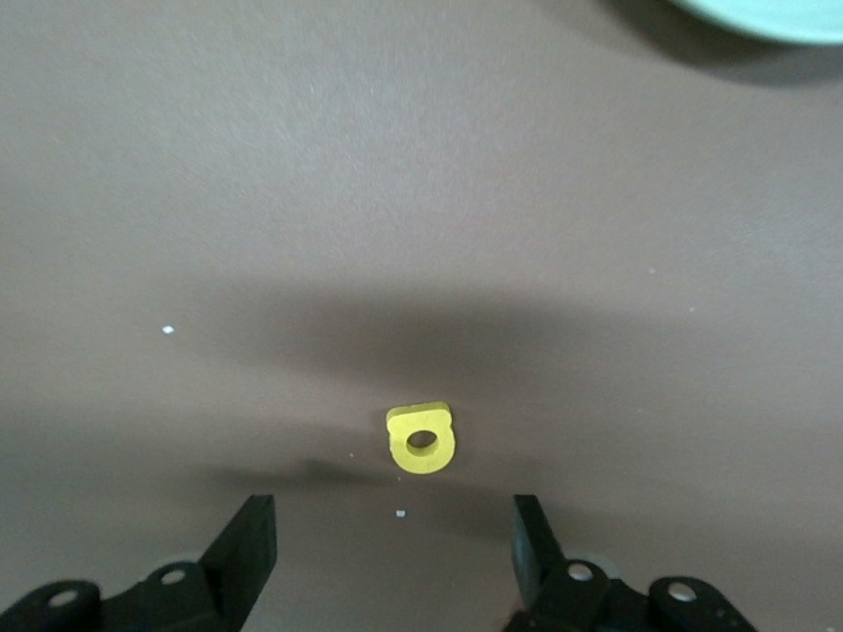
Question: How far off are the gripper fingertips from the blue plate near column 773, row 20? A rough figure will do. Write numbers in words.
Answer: One hundred ninety-one millimetres.

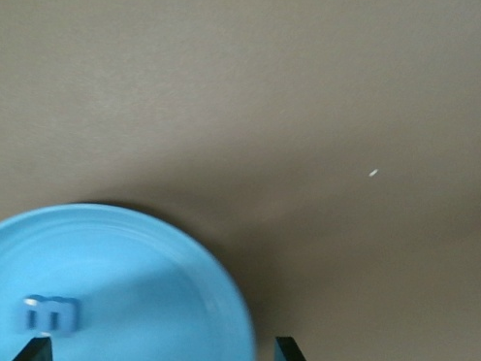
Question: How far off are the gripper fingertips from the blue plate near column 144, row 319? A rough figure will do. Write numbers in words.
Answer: Seventy-six millimetres.

